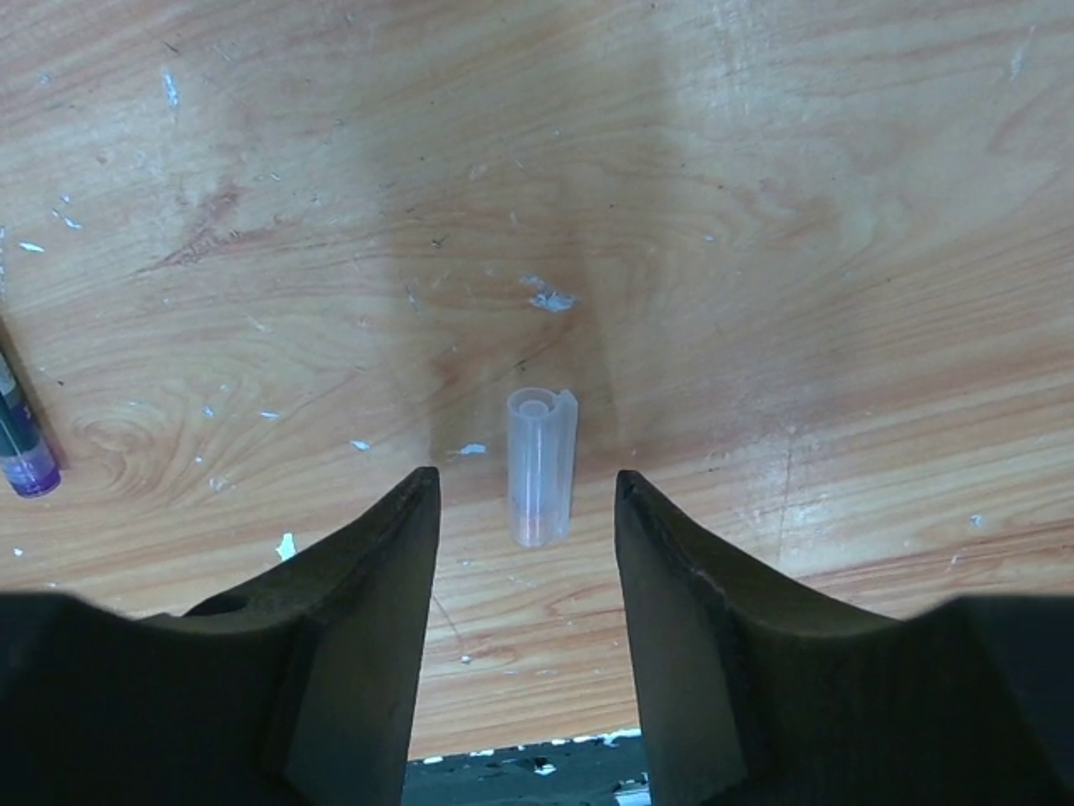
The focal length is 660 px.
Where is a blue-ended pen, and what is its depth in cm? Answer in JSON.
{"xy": [27, 462], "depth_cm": 14.9}
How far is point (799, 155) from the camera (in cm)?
11.2
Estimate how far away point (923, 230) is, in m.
0.12
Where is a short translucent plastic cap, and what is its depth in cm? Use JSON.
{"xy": [542, 418], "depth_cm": 14.0}
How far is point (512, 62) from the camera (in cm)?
10.5
